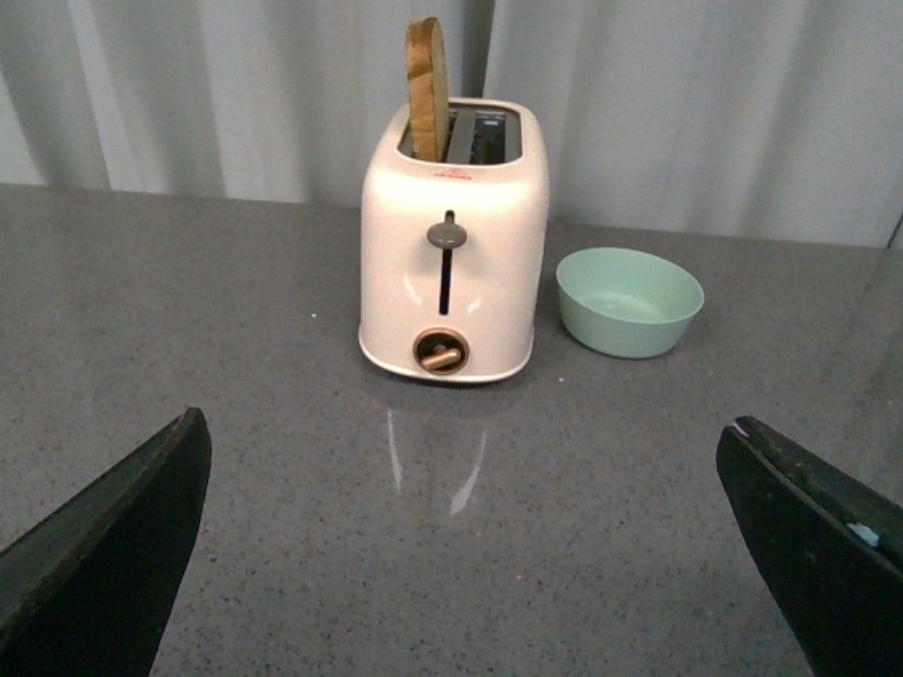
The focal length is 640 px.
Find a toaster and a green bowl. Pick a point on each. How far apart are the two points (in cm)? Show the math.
Toaster: at (451, 228), depth ≈ 38.4 cm
Green bowl: at (629, 304), depth ≈ 58.0 cm
Difference in the image plane ≈ 18.3 cm
Depth difference = 58.0 - 38.4 = 19.6 cm
Total distance = sqrt(difference in the image plane^2 + depth difference^2) = sqrt(18.3^2 + 19.6^2) = 26.8 cm
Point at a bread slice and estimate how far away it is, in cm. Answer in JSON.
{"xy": [425, 44], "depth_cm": 43.0}
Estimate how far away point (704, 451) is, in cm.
42.6
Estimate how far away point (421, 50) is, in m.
0.43
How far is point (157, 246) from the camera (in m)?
0.67
